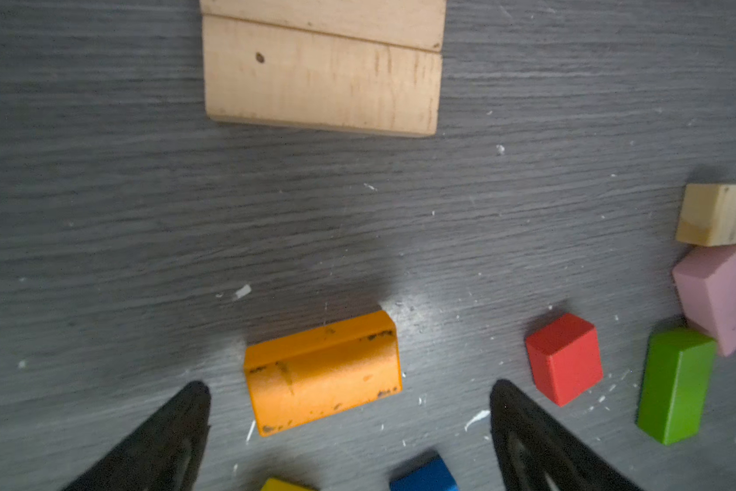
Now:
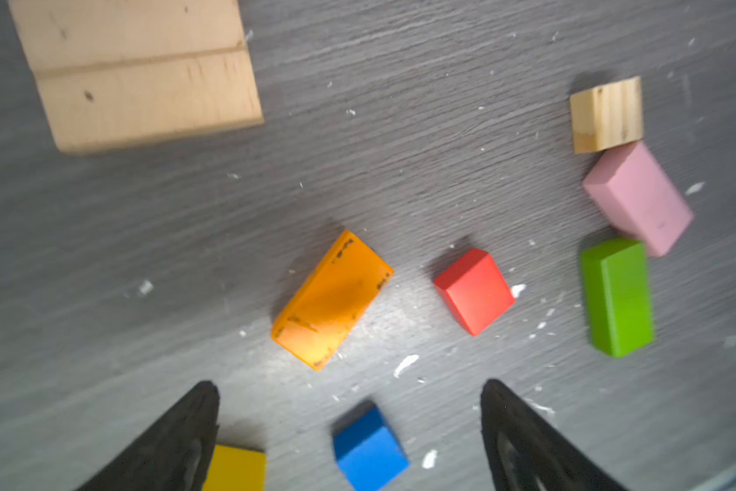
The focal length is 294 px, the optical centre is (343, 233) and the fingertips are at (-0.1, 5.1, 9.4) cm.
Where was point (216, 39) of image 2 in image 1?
[415, 32]
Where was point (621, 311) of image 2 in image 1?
[680, 402]
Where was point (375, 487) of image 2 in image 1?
out of view
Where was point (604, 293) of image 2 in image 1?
[673, 382]
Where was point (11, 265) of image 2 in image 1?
[96, 233]
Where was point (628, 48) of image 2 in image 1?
out of view
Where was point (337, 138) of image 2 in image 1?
[480, 172]
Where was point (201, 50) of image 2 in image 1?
[395, 41]
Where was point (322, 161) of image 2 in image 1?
[460, 193]
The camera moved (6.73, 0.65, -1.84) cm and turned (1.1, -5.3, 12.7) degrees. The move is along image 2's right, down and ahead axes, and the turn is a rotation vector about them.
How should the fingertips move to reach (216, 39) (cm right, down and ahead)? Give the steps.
In image 1: (415, 32)
Lens distortion: small
Corrected for the turn = (415, 32) rotated by (-1.1, 5.3, -12.7) degrees = (397, 22)
Disparity in x = 397 - 216 = 181 px
Pixels from centre = 397 - 343 = 54 px
Depth = (focal length · move right - pixels from centre · move ahead) / disparity = (294 · 6.73 - 54 · (-1.84)) / 181 = (1978.62 - (-99.36)) / 181 = 2077.98 / 181 = 11.5 cm
Right of the camera ≈ -5.0 cm
Down from the camera ≈ -7.1 cm
Offset = (right, down, depth) - fingertips = (-5.0, -7.1, 11.5) - (-0.1, 5.1, 9.4) = (-4.9, -12.2, 2.1) cm
Is that point where the fingertips would close? no
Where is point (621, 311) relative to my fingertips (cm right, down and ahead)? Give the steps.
In image 1: (680, 402)
Lens distortion: small
Corrected for the turn = (680, 402) rotated by (-1.1, 5.3, -12.7) degrees = (790, 339)
Disparity in x = 790 - 621 = 169 px
Pixels from centre = 790 - 343 = 447 px
Depth = (focal length · move right - pixels from centre · move ahead) / disparity = (294 · 6.73 - 447 · (-1.84)) / 169 = (1978.62 - (-822.48)) / 169 = 2801.1 / 169 = 16.6 cm
Right of the camera ≈ 15.7 cm
Down from the camera ≈ 4.2 cm
Offset = (right, down, depth) - fingertips = (15.7, 4.2, 16.6) - (-0.1, 5.1, 9.4) = (15.8, -0.9, 7.2) cm
Is that point where the fingertips would close? no
